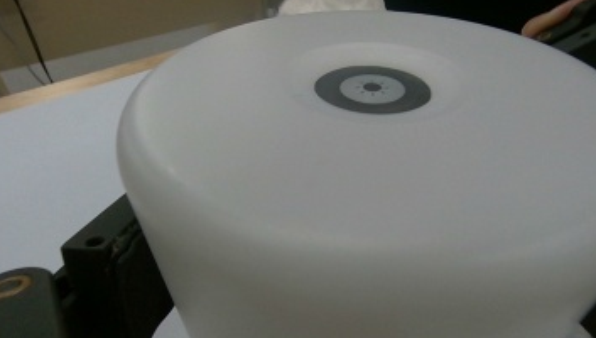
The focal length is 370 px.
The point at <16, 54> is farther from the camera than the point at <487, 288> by 126 centimetres.
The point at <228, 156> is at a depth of 6 centimetres.
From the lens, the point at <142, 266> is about 8 centimetres away.
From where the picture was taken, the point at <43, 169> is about 26 centimetres away.
